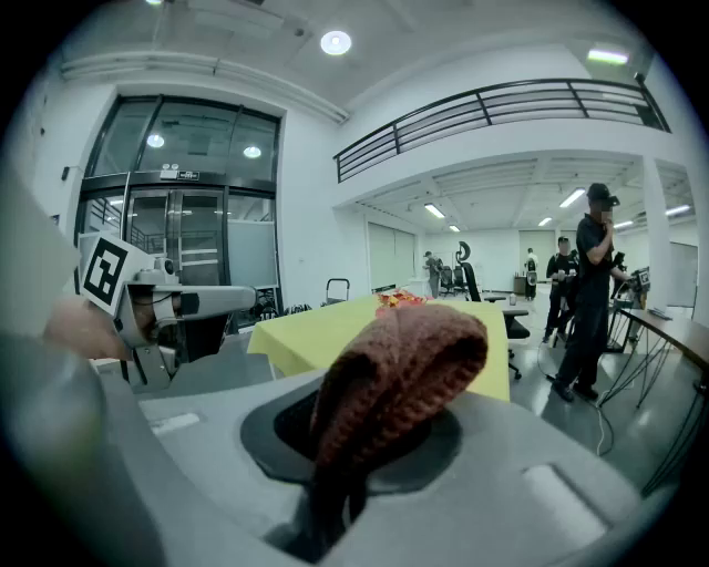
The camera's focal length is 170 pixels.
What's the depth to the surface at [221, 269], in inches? I'd say 89.1 inches.
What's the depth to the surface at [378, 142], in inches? I'd say 101.7 inches.
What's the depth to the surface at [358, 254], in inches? I'd say 164.3 inches.
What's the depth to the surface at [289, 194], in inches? I'd say 109.0 inches.
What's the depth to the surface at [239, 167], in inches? I'd say 89.4 inches.
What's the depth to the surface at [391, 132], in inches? I'd say 91.4 inches.
